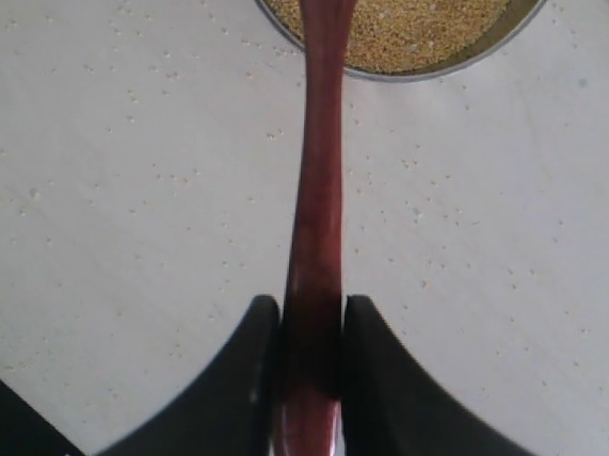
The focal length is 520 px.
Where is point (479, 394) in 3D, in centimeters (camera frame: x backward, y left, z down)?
(-31.8, -10.3, 9.8)

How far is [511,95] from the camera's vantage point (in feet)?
0.914

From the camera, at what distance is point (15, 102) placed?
0.886 feet

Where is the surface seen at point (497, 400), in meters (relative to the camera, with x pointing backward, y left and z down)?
(-0.319, -0.114, 0.102)

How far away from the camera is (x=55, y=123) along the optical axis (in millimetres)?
273

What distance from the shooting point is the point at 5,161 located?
276 mm

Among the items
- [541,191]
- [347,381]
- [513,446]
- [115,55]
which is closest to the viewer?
[513,446]

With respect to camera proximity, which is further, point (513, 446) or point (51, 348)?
point (51, 348)

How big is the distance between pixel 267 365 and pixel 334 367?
24mm

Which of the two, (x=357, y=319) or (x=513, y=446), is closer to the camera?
(x=513, y=446)

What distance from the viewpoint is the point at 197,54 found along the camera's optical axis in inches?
10.55

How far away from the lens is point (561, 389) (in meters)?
0.319

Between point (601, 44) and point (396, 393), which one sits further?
point (601, 44)

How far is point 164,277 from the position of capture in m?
0.294

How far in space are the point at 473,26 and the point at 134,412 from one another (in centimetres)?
27.2

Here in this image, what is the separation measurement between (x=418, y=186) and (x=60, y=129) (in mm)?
192

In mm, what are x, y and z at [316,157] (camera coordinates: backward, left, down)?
(-109, -2, -15)

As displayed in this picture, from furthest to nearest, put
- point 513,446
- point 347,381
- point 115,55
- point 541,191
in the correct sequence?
1. point 541,191
2. point 115,55
3. point 347,381
4. point 513,446

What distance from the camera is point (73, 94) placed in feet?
0.886

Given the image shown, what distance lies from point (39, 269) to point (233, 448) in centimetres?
26.2

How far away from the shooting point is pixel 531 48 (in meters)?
0.274

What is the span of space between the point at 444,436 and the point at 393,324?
9.47 inches

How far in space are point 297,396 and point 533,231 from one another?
0.763 ft
